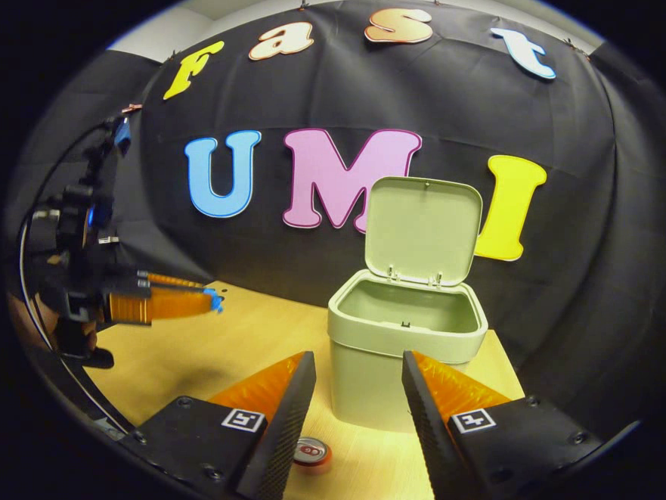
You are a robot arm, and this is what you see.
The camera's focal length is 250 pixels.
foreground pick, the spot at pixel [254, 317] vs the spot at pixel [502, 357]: The spot at pixel [502, 357]
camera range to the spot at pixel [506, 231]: 18.6 inches
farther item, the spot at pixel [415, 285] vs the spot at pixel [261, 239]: The spot at pixel [261, 239]
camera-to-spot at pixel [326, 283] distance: 28.5 inches
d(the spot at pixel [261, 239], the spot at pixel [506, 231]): 26.5 inches
